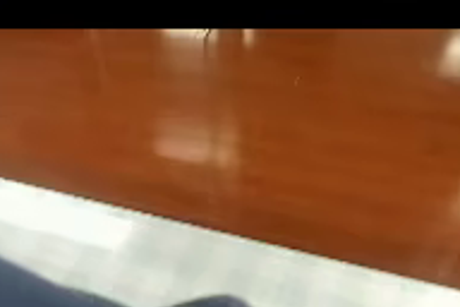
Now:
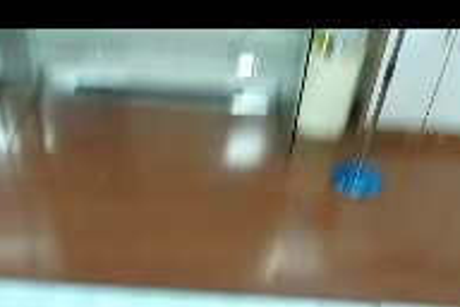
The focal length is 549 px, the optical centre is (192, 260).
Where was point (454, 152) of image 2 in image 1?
out of view
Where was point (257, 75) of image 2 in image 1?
out of view
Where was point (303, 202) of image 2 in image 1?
out of view
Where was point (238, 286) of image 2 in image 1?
[415, 268]
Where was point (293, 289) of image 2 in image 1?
out of view
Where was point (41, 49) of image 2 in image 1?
out of view
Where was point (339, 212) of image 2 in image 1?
out of view
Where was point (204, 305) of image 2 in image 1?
[370, 285]
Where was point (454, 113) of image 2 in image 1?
out of view
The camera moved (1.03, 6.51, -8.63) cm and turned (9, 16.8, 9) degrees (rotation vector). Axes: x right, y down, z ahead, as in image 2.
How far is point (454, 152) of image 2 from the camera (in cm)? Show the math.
In image 1: out of view, so can't triangulate
Estimated depth ≈ 126.5 cm
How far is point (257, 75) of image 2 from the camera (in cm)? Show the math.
In image 1: out of view, so can't triangulate
Estimated depth ≈ 133.9 cm
